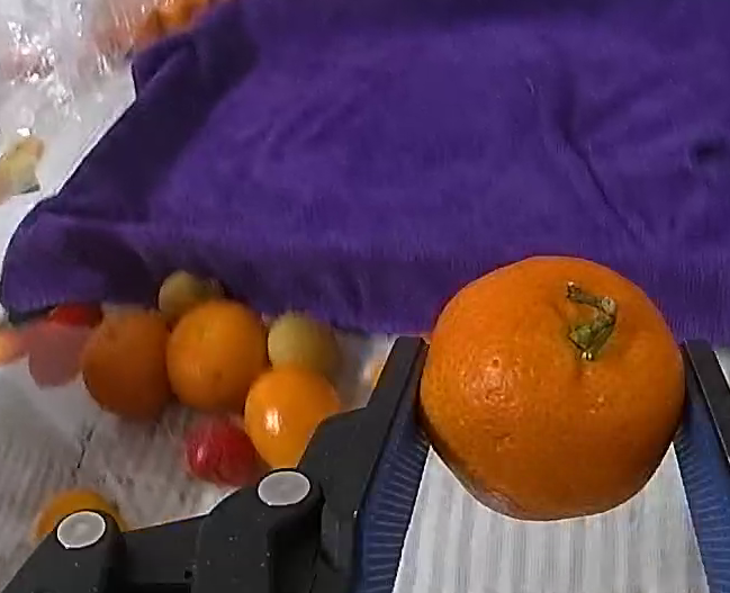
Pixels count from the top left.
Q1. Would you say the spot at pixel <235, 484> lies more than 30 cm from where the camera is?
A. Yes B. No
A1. B.

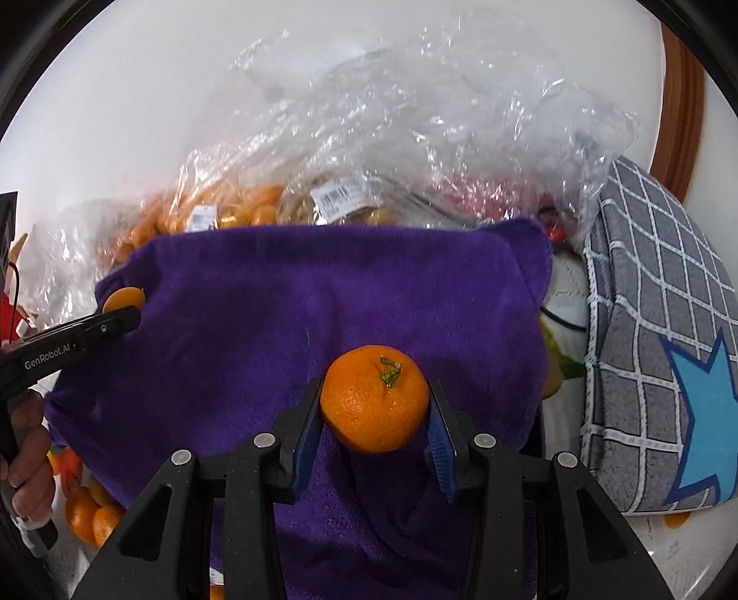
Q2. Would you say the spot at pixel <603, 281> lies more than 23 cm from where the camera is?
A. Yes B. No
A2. B.

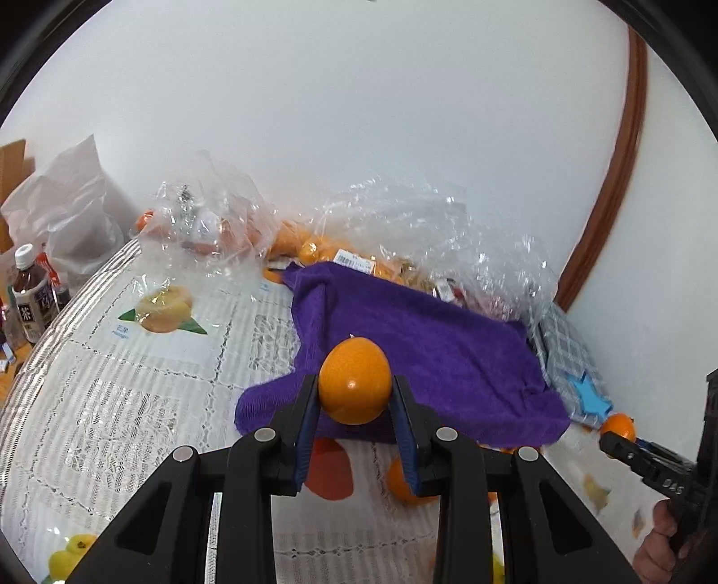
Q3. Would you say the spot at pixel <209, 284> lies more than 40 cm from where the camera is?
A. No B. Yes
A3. A.

